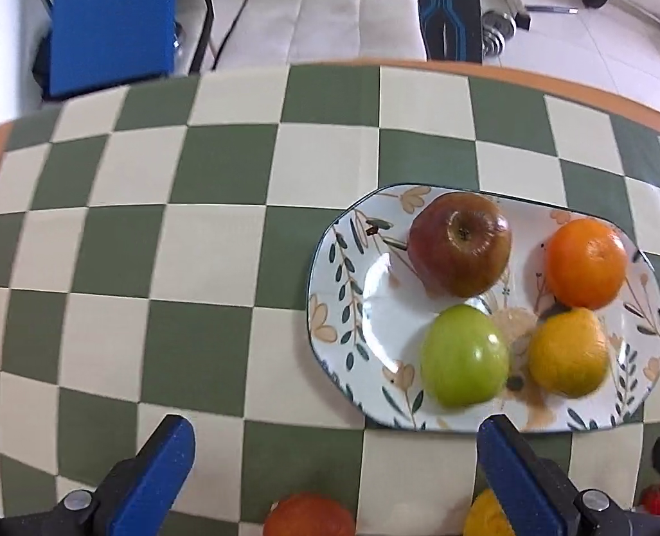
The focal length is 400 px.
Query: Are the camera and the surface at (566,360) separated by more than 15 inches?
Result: No
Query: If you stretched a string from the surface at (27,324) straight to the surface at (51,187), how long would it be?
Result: 5.0 inches
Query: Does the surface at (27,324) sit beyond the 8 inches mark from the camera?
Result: Yes
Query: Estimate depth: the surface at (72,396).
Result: 9.6 inches
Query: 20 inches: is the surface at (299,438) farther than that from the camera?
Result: No
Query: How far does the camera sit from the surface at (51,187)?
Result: 11.6 inches
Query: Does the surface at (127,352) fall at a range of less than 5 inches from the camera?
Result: No
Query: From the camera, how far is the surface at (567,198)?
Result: 11.1 inches
